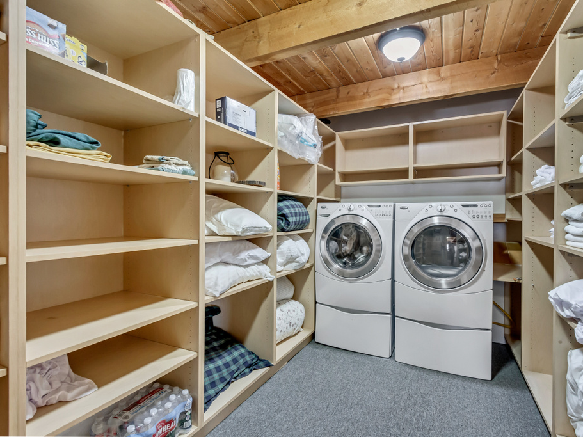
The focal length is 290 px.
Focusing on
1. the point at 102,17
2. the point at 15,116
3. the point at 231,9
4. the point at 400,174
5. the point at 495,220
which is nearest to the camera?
the point at 15,116

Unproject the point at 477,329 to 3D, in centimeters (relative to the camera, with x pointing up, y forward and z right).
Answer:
(-77, 195, 131)

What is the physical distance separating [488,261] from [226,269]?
5.79 ft

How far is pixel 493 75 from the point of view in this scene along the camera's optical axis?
235cm

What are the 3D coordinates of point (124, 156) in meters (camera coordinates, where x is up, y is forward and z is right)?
(0.34, 1.63, -0.91)

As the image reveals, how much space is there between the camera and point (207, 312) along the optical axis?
2.06 meters

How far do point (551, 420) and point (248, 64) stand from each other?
2.84 meters

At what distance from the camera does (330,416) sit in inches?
65.1

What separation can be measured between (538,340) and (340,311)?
1.40 meters

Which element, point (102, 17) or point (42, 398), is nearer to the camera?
point (42, 398)

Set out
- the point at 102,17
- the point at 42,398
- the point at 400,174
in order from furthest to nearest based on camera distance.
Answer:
the point at 400,174
the point at 102,17
the point at 42,398

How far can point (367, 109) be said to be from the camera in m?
2.88

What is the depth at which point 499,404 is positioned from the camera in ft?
5.57

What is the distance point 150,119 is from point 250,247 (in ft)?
3.00

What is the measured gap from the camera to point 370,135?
3029 millimetres

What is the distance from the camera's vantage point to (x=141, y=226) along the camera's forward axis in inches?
62.5

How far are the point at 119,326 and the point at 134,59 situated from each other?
1.37 metres

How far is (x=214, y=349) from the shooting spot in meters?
2.02

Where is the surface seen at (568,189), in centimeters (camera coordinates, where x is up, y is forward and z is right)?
(14, 132, 133)

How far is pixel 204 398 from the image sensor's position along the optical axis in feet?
5.28

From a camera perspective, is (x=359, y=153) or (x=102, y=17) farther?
(x=359, y=153)

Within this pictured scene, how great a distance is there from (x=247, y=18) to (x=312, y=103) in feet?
4.15

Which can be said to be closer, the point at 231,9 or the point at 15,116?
the point at 15,116
